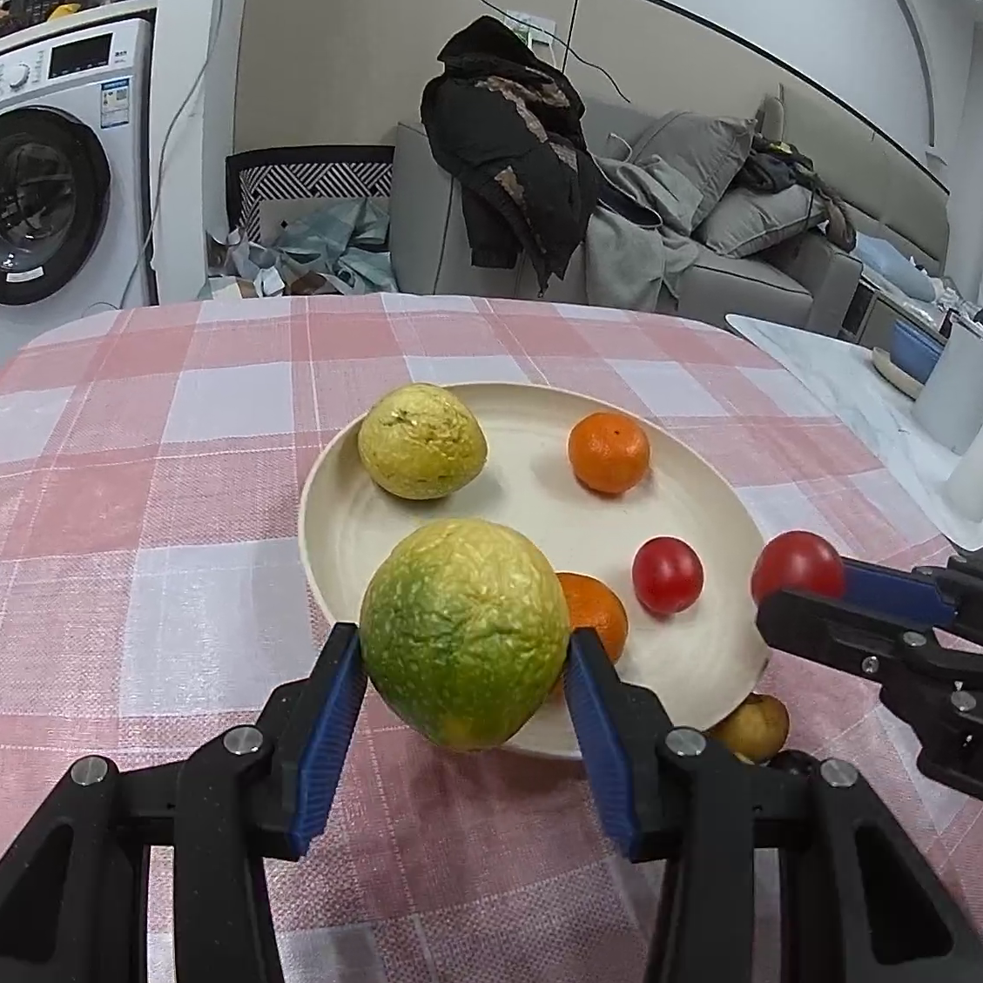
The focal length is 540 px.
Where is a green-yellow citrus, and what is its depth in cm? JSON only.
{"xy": [464, 633], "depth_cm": 9.6}
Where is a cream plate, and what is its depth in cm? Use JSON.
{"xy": [532, 476], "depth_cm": 25.8}
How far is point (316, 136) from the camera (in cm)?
133.4
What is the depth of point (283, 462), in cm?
24.7
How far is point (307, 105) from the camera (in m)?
1.26
